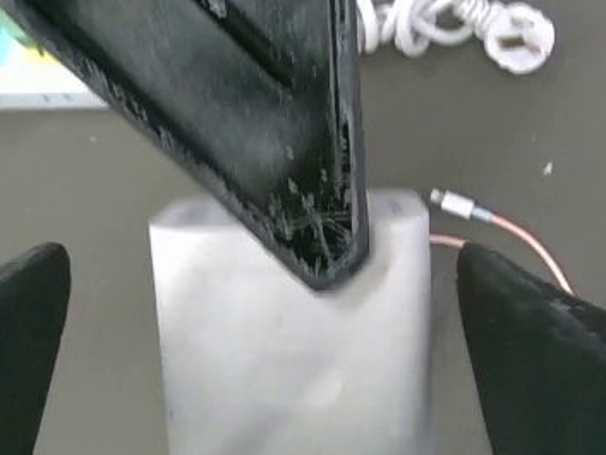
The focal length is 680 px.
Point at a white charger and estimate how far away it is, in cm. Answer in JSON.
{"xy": [297, 388], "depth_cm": 12.6}
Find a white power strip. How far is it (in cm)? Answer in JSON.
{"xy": [2, 74], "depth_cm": 36.1}
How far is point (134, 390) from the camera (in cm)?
32.7
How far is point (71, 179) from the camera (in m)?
0.368
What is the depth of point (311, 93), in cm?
11.4
